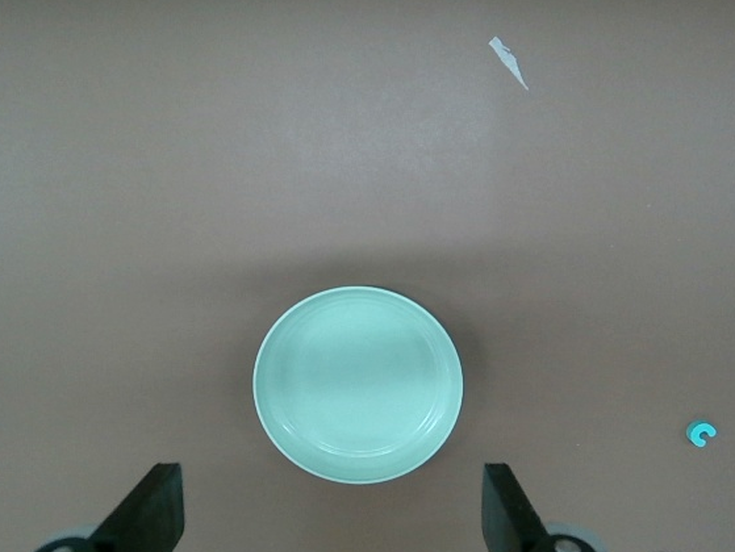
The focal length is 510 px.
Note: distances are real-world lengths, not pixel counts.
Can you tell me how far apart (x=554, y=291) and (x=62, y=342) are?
48.2 cm

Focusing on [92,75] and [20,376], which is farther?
[20,376]

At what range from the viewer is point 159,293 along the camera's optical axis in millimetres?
489

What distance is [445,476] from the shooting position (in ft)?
1.695

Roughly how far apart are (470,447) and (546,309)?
0.158m

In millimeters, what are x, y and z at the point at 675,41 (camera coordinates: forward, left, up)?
(447, -270, 206)

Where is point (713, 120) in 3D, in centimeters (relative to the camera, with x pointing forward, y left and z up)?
(45.7, -31.1, 14.0)

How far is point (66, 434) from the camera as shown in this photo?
20.23 inches

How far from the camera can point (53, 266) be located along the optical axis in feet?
1.593

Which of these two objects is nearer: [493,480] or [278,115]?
[493,480]

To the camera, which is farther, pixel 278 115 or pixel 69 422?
pixel 69 422

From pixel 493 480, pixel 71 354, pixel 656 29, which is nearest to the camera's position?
pixel 493 480

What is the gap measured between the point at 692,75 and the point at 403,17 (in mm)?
262

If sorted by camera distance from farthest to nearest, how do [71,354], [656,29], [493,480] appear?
[71,354]
[656,29]
[493,480]

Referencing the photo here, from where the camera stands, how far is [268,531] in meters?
0.529

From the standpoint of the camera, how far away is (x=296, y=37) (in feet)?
1.477

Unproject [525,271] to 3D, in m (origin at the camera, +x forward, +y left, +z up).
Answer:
(0.482, -0.149, 0.004)

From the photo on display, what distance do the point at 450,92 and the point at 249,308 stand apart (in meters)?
0.273

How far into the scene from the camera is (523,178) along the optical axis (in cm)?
46.8

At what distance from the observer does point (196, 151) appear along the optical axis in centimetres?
46.7

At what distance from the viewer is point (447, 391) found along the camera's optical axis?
485mm

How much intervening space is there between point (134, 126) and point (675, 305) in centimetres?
53.4

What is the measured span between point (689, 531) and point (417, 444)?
1.004 ft
